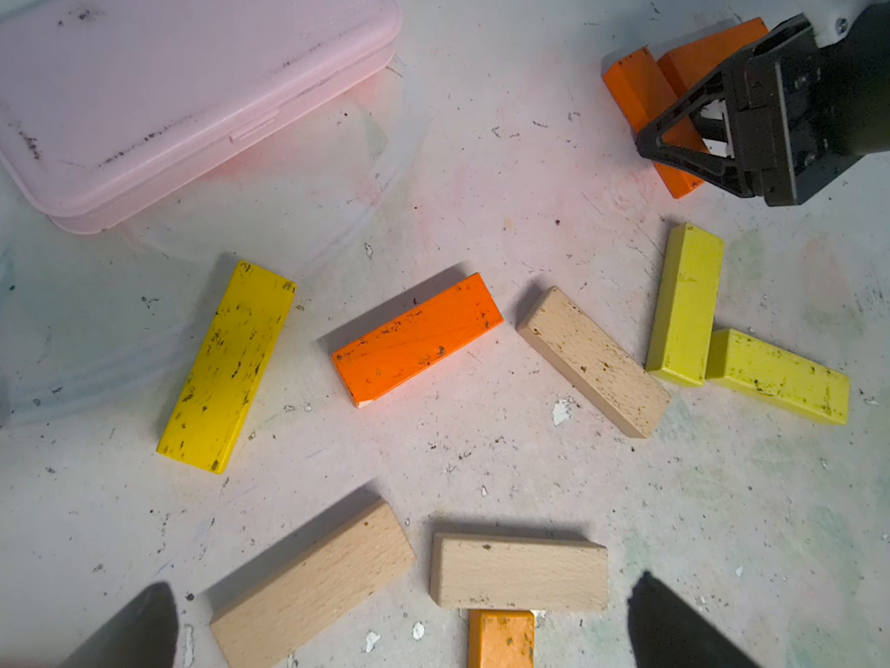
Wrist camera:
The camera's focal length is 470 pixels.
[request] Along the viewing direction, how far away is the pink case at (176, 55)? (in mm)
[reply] Around 215mm.
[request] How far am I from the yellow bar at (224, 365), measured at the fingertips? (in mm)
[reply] Around 147mm.
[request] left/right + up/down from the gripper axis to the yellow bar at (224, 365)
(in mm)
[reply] Left 81mm and down 25mm.
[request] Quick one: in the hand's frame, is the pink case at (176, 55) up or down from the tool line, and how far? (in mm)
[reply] Up 93mm.
